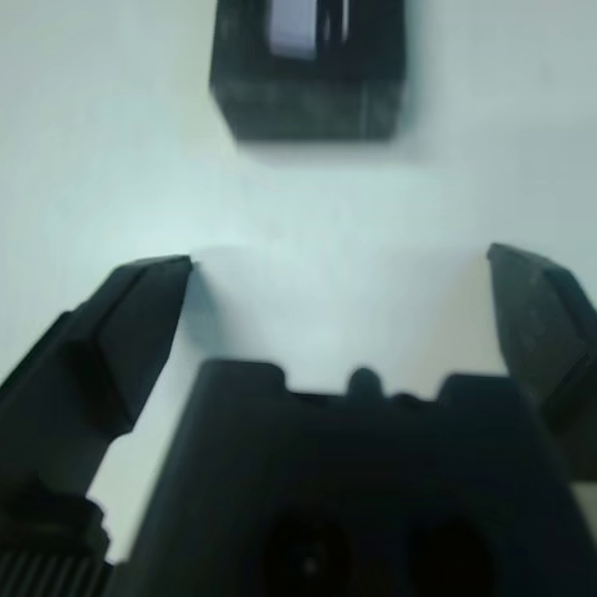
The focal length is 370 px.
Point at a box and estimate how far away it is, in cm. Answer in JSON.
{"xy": [309, 69], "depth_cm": 11.0}
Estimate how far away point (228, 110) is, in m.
0.120
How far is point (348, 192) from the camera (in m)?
0.130
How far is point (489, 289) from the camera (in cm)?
12.5
